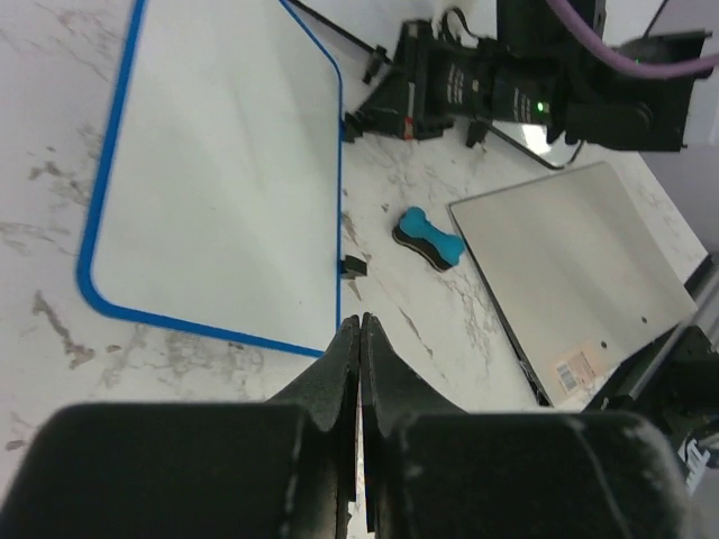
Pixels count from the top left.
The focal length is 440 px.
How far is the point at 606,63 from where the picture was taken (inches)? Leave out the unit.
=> 11.3
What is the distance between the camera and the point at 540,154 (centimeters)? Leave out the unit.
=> 53.5
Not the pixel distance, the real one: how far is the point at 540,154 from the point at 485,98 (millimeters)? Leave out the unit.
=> 211
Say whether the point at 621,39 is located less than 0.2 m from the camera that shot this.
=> no
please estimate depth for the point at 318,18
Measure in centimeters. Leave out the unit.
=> 45.7
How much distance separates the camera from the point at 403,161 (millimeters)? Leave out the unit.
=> 485
